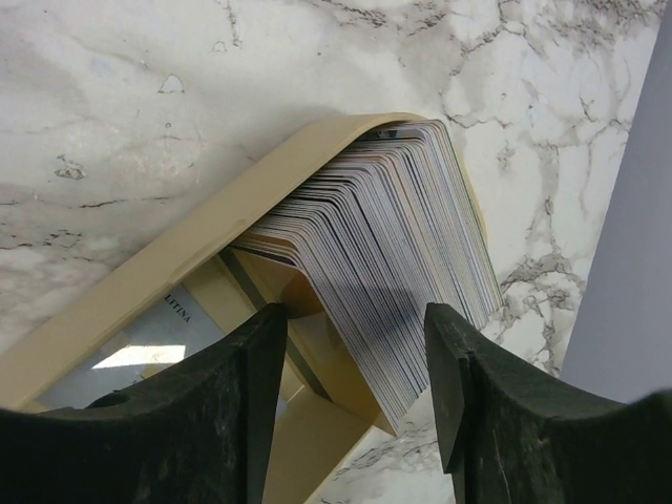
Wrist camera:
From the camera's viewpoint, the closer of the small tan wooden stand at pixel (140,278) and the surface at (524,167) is the small tan wooden stand at pixel (140,278).
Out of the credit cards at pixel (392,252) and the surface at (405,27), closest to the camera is the credit cards at pixel (392,252).
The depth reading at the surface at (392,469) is 10.3 in.
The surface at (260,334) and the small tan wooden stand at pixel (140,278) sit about 1.6 in from each other.
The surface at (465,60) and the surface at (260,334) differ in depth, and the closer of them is the surface at (260,334).
